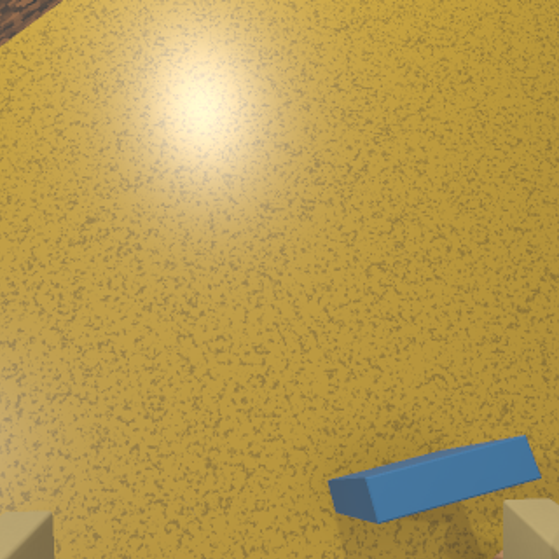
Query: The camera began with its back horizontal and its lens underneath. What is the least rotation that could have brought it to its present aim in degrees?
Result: 22
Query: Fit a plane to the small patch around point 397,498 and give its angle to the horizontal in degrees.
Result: 0
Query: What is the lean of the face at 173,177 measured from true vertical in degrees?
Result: 90
